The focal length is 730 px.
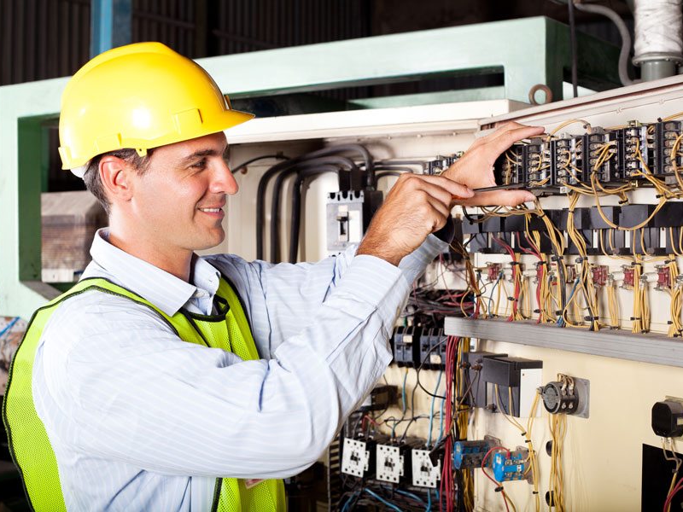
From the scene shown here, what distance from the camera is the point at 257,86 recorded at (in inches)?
81.3

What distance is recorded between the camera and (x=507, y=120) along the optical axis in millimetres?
1645

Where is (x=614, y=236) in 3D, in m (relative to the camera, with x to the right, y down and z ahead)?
(0.52, -0.04, 1.39)

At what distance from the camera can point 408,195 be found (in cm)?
114

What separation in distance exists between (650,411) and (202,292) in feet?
2.83

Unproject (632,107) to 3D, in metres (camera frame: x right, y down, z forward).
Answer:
(0.55, -0.28, 1.38)

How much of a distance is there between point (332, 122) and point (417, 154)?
44cm

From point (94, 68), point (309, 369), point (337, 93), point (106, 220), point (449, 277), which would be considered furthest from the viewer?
point (337, 93)

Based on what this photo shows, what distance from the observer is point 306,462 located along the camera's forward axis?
103 centimetres

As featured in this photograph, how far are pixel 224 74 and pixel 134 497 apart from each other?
1328 millimetres

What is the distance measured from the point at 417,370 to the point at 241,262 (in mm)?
804

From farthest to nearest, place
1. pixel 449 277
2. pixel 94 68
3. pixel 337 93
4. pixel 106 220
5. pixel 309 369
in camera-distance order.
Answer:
1. pixel 337 93
2. pixel 106 220
3. pixel 449 277
4. pixel 94 68
5. pixel 309 369

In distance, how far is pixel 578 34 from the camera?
81.6 inches

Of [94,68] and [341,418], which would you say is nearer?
[341,418]

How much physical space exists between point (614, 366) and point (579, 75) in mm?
1020

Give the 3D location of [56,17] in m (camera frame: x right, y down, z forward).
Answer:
(-2.48, -2.08, 6.32)

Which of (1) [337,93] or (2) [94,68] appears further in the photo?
(1) [337,93]

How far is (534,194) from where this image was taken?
145 centimetres

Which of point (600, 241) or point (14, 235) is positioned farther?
point (14, 235)

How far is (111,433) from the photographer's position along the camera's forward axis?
1.02 m

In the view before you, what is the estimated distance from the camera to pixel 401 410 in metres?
2.29

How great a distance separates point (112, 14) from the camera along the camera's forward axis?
2.58 meters

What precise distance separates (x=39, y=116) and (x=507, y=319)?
1.78 m
